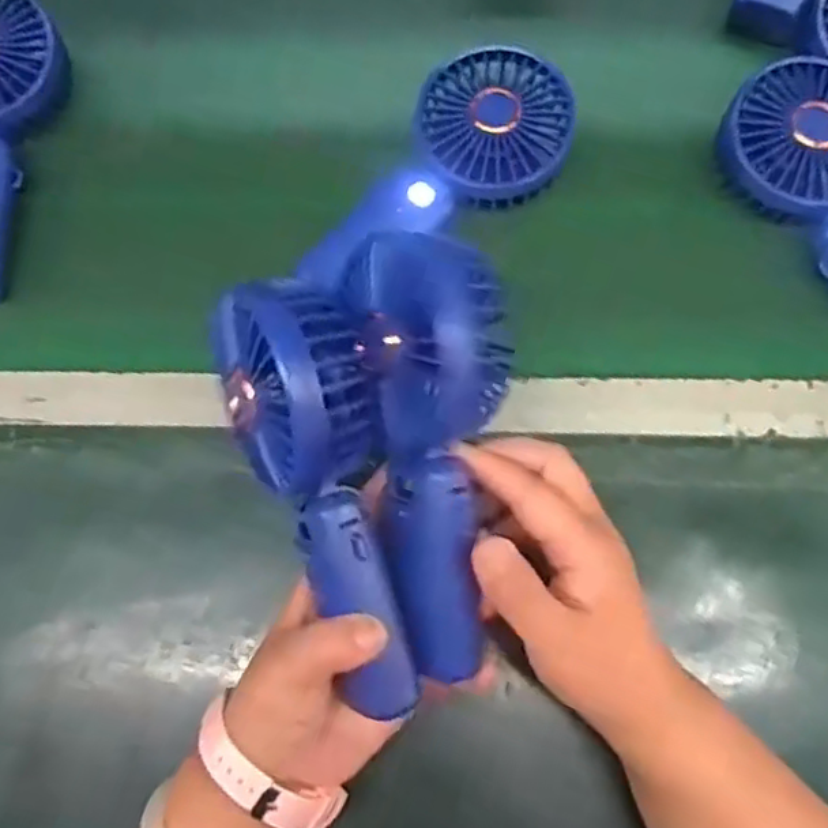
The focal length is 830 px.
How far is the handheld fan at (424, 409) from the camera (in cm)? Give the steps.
Opposite edges: (398, 230), (472, 676)
Physical span: about 18.2 cm
Apparent span = sqrt((472 - 398)^2 + (676 - 230)^2) = 452 px
Depth = focal length * physical span / apparent span = 830 * 18.2 / 452 = 33.4 cm
